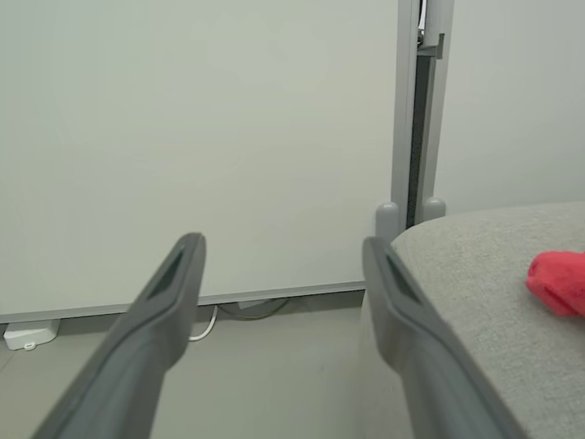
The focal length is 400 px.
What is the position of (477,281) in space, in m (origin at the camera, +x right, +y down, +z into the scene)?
(0.143, 0.049, 0.309)

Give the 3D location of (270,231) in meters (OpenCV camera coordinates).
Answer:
(-0.041, 0.023, 0.701)

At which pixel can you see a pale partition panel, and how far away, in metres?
[94,115], 0.593 metres

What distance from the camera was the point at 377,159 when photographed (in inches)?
25.72

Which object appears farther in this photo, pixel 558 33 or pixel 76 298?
pixel 76 298

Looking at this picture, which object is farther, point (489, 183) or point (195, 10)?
point (489, 183)

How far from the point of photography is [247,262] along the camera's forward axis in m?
0.727

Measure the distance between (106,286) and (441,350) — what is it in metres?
0.768

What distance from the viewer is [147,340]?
7.4 cm

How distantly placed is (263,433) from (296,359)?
149mm

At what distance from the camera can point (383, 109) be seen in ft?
2.022

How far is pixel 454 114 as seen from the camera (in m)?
0.625

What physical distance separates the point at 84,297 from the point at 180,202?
282 mm

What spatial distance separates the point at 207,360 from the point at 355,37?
589 millimetres

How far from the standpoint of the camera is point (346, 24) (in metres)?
0.559

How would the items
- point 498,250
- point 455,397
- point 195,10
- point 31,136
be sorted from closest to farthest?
point 455,397
point 498,250
point 195,10
point 31,136

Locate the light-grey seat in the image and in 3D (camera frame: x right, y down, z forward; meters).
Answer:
(543,392), at (0.139, 0.096, 0.216)

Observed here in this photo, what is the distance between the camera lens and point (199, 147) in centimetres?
62.5

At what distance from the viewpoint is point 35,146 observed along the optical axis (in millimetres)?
608
